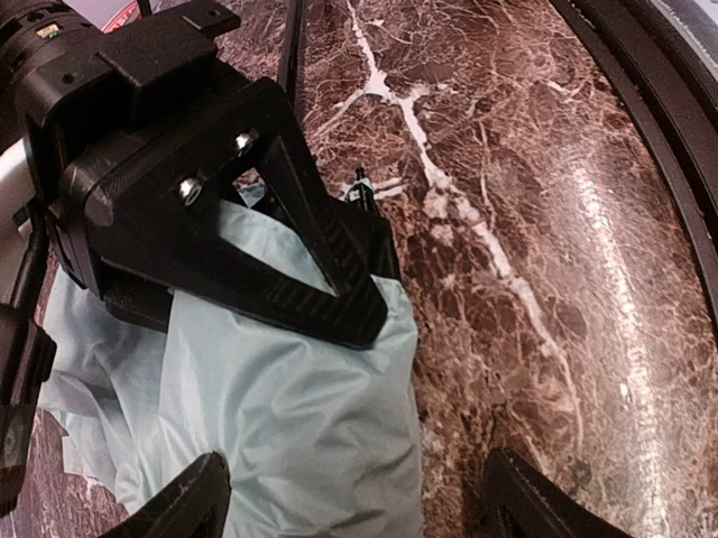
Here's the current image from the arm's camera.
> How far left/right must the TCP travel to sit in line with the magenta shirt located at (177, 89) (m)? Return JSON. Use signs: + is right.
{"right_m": null}
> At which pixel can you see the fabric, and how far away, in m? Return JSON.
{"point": [281, 427], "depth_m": 0.091}
